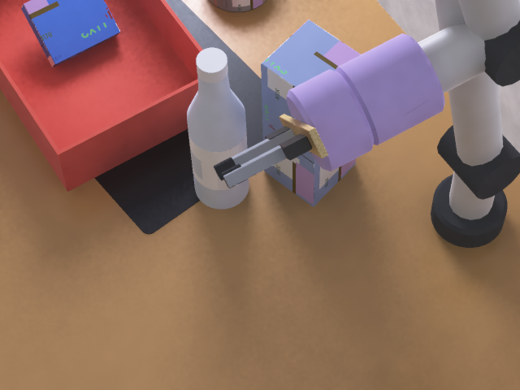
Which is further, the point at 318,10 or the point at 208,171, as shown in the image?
the point at 318,10

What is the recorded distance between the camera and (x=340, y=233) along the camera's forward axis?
1.48 metres

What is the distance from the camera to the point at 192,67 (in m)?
1.57

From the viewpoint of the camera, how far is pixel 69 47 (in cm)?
157.2

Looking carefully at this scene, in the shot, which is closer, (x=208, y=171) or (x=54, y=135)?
(x=208, y=171)

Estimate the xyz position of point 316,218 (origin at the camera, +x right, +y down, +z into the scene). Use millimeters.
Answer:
(61, 25, 1485)

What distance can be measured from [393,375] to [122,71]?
0.48m

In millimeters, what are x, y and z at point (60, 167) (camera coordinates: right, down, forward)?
(-214, -29, 1469)

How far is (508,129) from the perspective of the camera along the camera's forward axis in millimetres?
2257

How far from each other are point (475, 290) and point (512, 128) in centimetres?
85.4

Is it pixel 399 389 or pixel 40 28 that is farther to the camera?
pixel 40 28

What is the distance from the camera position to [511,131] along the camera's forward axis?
2.25 m

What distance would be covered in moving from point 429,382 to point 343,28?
45.9 cm

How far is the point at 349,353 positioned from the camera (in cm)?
140.2

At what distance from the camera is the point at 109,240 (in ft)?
4.84

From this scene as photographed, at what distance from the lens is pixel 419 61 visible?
107.8cm

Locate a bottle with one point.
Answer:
[215, 131]

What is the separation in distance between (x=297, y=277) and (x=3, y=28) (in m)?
0.48
